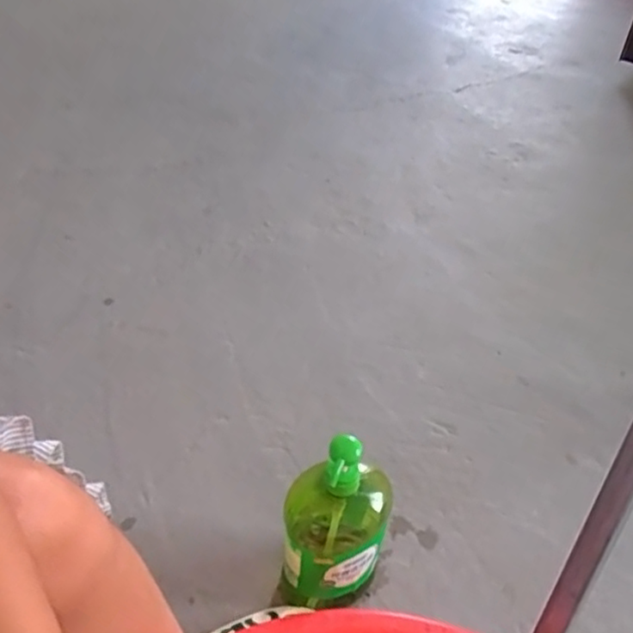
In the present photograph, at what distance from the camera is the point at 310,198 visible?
1477 millimetres

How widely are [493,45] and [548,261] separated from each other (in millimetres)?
1285

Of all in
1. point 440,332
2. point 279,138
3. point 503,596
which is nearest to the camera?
point 503,596

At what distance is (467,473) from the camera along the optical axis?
2.977 feet

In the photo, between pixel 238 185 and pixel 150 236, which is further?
pixel 238 185

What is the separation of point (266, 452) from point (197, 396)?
0.509 feet

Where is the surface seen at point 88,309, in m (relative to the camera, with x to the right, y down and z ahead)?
(-0.415, -0.013, 1.148)

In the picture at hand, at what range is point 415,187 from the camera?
5.008ft

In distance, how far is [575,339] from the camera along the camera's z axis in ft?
3.748

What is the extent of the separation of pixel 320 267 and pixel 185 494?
0.550m

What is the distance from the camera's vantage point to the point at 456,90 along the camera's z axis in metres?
2.024

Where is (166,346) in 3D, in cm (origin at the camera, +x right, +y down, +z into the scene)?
(-25.5, 5.0, 107.5)

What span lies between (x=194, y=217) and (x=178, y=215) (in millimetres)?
47

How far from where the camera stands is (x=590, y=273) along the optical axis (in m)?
1.315

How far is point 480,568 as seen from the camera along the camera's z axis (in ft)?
2.627

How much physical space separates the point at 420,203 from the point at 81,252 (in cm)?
76.2

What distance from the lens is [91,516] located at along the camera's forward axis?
0.363 meters

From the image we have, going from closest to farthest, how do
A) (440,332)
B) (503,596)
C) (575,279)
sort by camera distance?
(503,596)
(440,332)
(575,279)

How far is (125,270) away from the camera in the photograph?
4.035ft

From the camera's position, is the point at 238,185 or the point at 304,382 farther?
the point at 238,185

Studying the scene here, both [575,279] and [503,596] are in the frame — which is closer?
[503,596]

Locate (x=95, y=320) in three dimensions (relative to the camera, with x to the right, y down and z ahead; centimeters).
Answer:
(-39.3, 0.7, 112.4)

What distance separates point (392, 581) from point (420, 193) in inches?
37.80
